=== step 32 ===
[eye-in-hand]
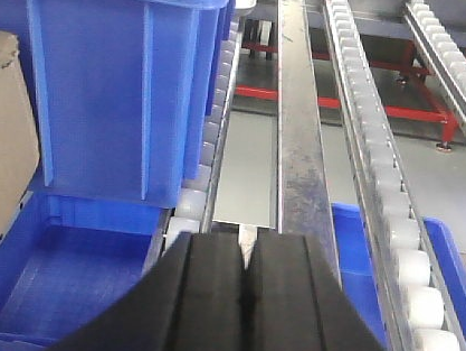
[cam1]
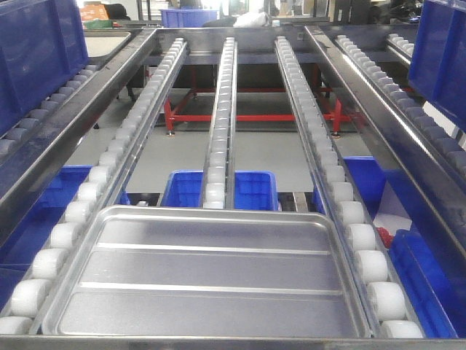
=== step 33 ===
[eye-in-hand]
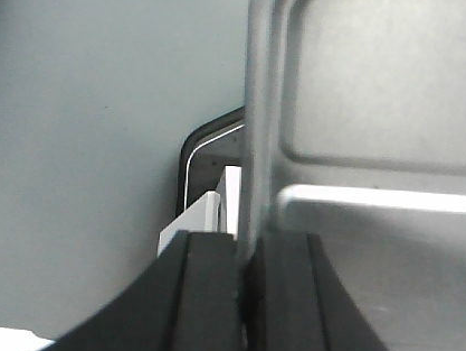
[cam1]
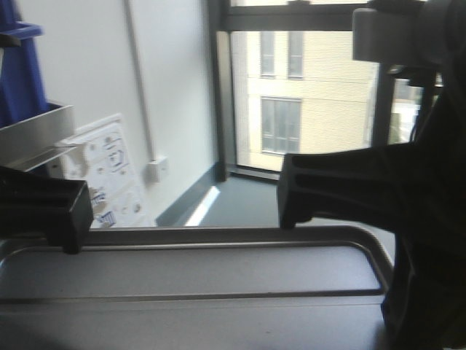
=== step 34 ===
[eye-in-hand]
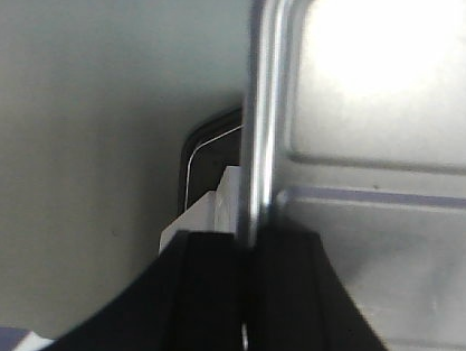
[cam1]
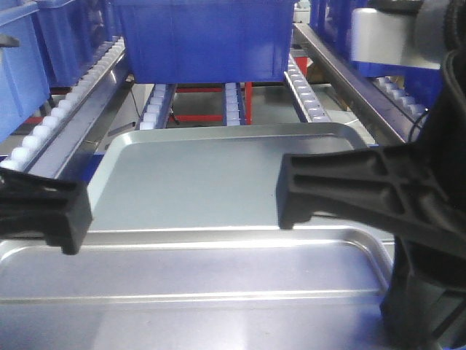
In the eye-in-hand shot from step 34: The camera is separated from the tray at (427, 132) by 11.2 cm.
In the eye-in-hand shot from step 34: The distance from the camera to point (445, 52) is 11.4 cm.
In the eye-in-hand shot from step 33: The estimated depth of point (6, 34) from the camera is 99.1 cm.
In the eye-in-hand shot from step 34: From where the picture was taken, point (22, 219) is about 102.2 cm away.
